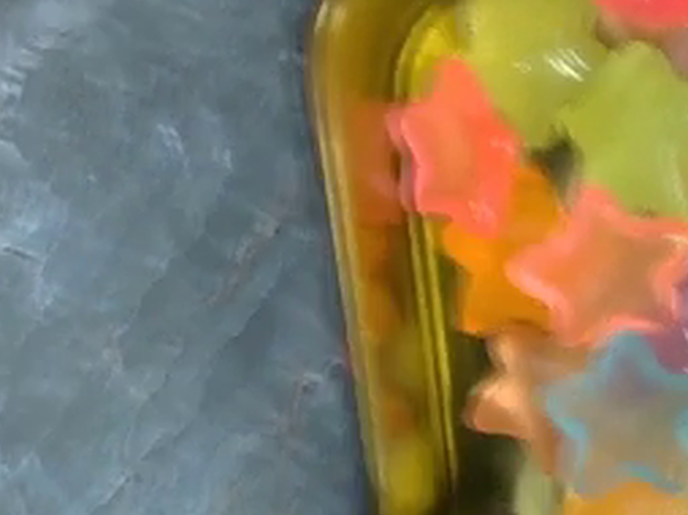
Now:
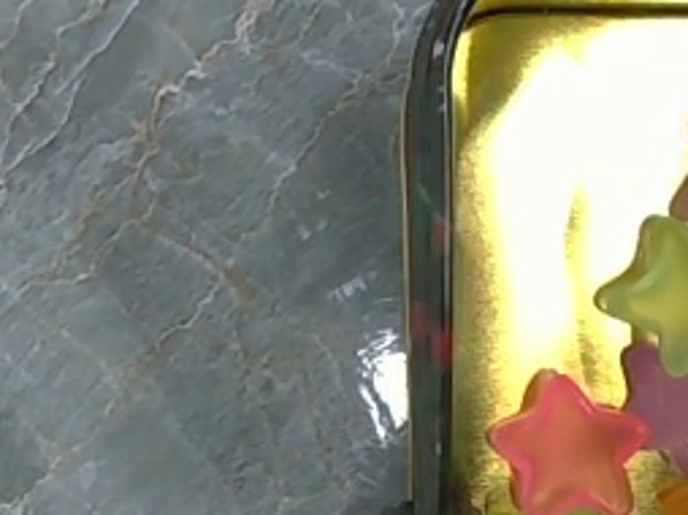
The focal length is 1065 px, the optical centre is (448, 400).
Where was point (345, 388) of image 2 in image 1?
out of view
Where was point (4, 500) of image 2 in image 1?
out of view
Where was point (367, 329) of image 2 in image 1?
out of view
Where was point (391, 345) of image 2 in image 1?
out of view
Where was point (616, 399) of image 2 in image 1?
out of view
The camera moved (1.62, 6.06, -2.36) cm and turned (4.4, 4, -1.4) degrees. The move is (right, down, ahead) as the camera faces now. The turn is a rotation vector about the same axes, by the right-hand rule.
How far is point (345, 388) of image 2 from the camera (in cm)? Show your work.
Same point in image 1: out of view, so can't triangulate
Estimated depth ~ 18.5 cm
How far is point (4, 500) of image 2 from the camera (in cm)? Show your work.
Same point in image 1: out of view, so can't triangulate
Estimated depth ~ 19.5 cm
